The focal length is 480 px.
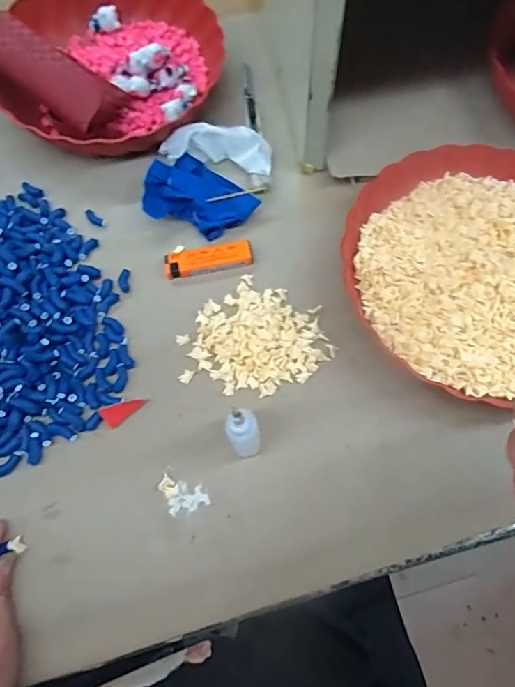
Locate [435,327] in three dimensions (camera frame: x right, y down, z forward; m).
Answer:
(0.154, -0.014, 0.403)

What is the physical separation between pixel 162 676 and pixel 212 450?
149mm

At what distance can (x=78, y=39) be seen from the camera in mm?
562

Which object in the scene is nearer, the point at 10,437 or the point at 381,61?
the point at 10,437

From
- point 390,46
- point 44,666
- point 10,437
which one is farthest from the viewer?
point 390,46

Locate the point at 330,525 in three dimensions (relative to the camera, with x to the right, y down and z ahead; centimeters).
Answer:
(5.8, 14.2, 37.2)

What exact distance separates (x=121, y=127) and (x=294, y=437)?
1.208 ft

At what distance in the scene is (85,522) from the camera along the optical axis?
1.226 ft

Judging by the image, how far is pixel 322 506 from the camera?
376 millimetres

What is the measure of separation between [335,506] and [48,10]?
1.952 ft

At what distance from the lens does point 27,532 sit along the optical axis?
1.219ft

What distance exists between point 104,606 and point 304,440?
18.9 cm

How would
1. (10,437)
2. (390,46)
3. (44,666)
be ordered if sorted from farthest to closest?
(390,46)
(10,437)
(44,666)

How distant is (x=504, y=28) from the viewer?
1.661ft

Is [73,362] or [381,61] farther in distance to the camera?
[381,61]

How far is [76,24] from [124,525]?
1.801 ft

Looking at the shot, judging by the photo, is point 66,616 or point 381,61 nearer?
point 66,616

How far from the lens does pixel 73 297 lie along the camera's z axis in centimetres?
42.9

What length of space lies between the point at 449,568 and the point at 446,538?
727mm

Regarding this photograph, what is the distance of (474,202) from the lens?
0.438 metres

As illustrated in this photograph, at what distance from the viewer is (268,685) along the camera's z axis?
0.917ft

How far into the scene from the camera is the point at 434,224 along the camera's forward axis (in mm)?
428

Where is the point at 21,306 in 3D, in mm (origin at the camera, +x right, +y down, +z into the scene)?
(-197, -31, 409)
